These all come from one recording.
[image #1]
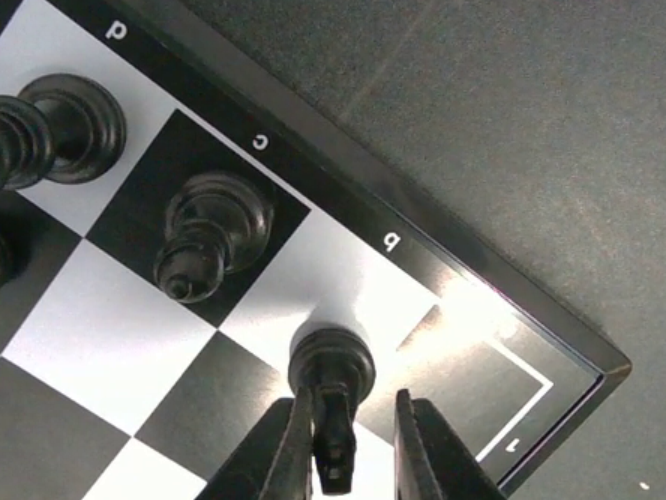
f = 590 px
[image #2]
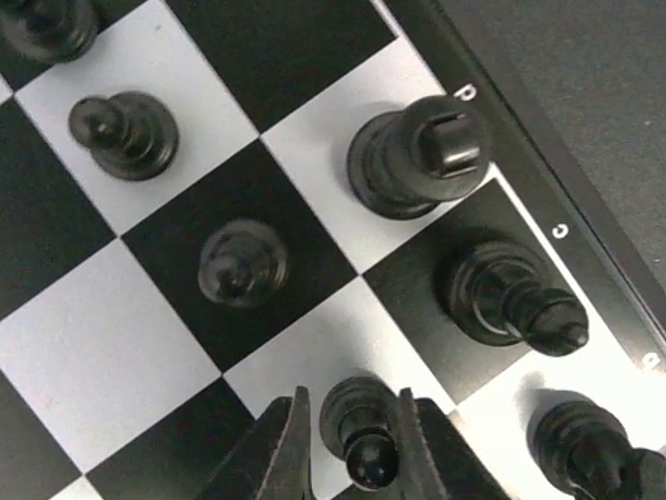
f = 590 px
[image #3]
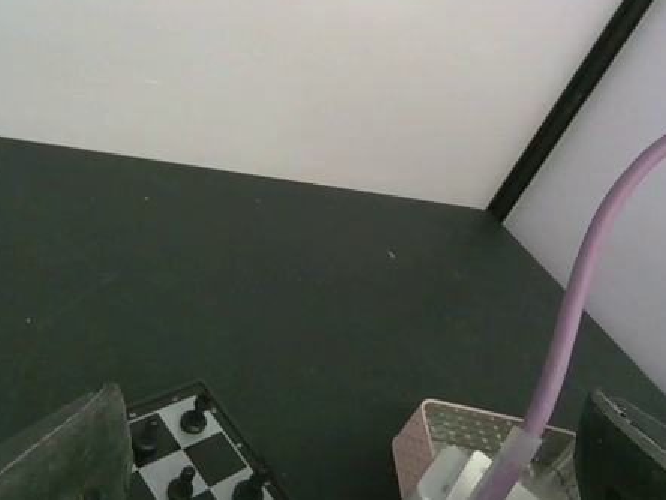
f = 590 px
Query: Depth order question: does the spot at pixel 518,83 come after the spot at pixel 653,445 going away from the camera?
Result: Yep.
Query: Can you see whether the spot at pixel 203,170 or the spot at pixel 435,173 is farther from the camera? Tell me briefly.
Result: The spot at pixel 435,173, by depth.
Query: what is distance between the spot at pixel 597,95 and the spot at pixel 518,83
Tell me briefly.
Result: That's roughly 13.5 centimetres.
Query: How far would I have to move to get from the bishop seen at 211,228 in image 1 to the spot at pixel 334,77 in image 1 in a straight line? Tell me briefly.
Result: About 4.8 centimetres apart.
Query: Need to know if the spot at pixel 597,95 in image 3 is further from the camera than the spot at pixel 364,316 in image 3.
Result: Yep.
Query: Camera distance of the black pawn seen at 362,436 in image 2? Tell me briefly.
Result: Looks like 9.6 centimetres.
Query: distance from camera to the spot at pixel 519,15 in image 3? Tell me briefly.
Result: Maybe 78.5 centimetres.
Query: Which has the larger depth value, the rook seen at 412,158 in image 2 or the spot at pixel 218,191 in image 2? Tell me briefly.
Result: The spot at pixel 218,191 in image 2 is more distant.
